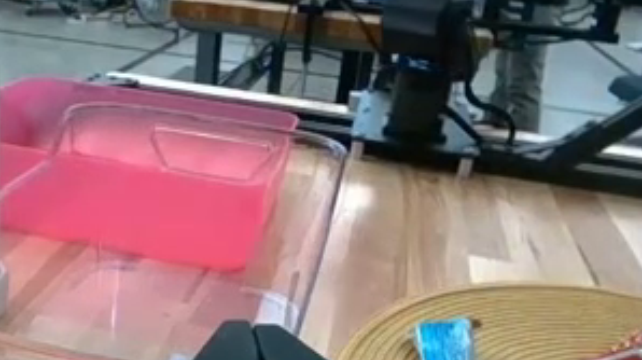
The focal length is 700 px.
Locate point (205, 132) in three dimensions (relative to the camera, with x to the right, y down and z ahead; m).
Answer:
(-0.093, -0.038, 0.556)

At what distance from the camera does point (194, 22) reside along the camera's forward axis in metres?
1.511

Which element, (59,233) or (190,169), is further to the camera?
(190,169)

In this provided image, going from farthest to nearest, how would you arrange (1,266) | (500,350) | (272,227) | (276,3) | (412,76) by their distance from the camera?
(276,3) → (412,76) → (272,227) → (500,350) → (1,266)

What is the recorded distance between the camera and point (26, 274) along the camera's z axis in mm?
428

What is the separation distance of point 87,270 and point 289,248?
0.152 meters

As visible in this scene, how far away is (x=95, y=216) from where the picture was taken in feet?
1.534

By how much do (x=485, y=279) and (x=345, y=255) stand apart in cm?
10.0

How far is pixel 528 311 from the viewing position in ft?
1.579

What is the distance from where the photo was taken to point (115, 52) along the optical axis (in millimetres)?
3541

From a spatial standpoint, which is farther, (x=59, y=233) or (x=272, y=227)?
(x=272, y=227)

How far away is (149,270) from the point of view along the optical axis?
45.7 centimetres

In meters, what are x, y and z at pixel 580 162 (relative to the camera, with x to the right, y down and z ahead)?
(0.251, -0.015, 0.746)

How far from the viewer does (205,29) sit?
59.67 inches

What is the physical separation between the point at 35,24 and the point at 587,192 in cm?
391.9

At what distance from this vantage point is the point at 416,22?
2.268 feet

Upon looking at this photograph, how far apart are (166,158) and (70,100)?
0.092 m
